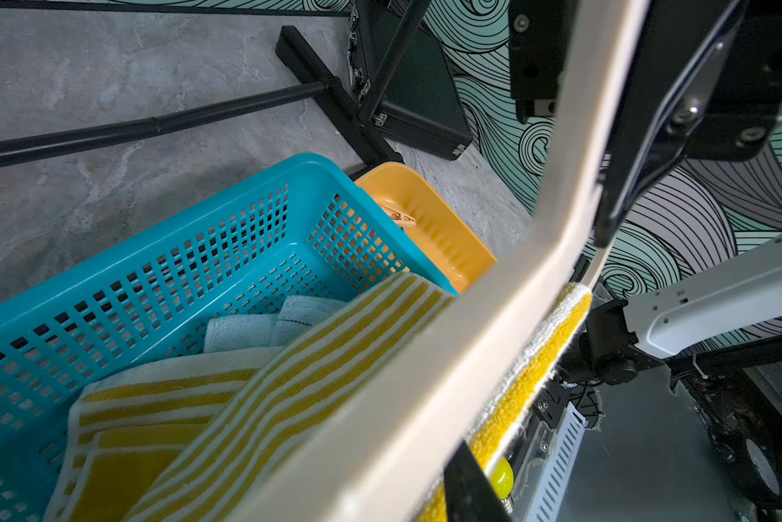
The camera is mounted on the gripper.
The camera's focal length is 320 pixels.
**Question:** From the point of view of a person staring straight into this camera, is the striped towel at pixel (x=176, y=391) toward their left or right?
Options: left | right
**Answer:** right

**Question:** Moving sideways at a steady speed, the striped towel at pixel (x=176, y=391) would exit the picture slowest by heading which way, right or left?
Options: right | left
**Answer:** right

